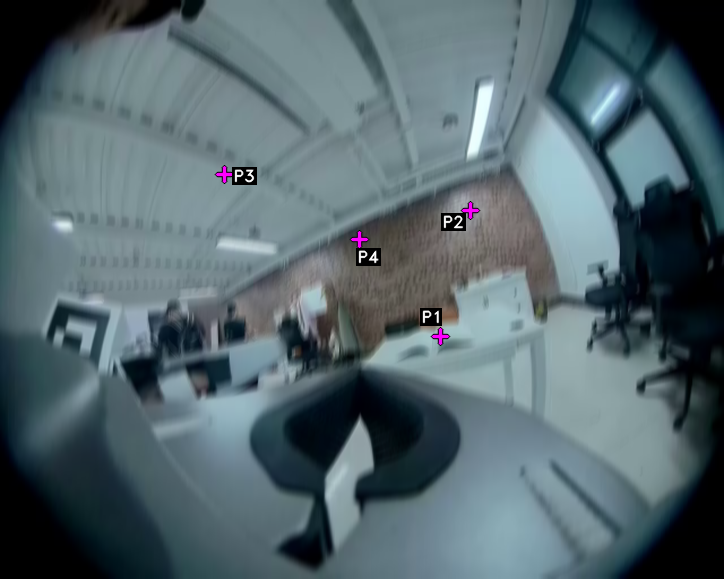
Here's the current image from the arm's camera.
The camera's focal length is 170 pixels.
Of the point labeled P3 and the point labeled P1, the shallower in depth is the point labeled P1.
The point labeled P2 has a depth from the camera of 8 ft.
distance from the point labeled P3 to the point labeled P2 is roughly 11 ft
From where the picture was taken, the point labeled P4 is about 10 ft away.
